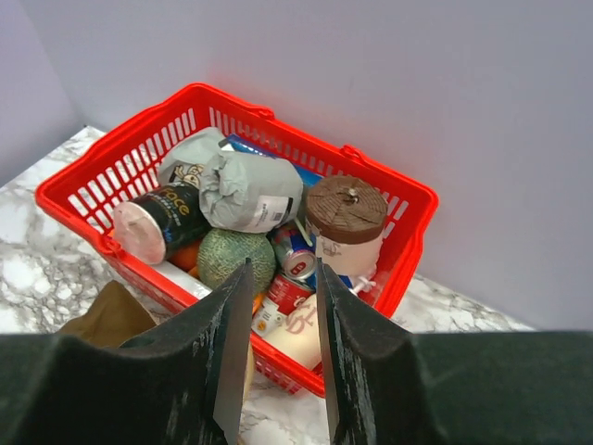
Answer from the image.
Input: Depth-wise, the spot at (506, 74) or the spot at (464, 225): which comes first?
[A] the spot at (506, 74)
[B] the spot at (464, 225)
Output: A
Input: What's the camera depth reading for the spot at (350, 162)?
[A] 0.543 m
[B] 1.012 m
Output: A
Input: From the spot at (209, 196), how far is the spot at (279, 235)?
[A] 0.031 m
[B] 0.126 m
[C] 0.079 m
[D] 0.050 m
Output: B
